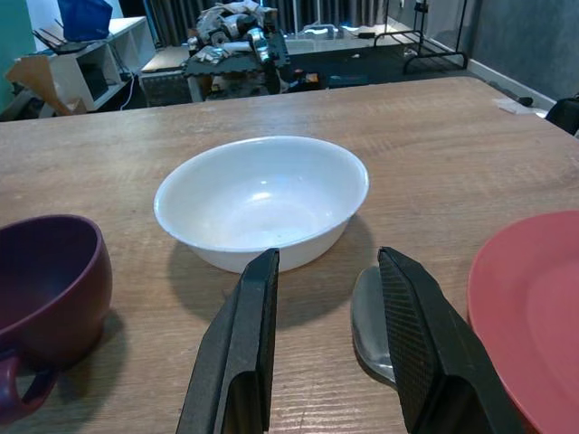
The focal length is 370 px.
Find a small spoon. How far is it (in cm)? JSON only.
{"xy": [371, 316], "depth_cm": 20.0}
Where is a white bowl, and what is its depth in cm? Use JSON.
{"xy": [263, 195], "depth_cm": 32.6}
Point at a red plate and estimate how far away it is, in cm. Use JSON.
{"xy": [529, 307], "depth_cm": 21.3}
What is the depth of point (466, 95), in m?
0.508
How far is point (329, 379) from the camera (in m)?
0.195
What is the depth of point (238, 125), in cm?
49.4
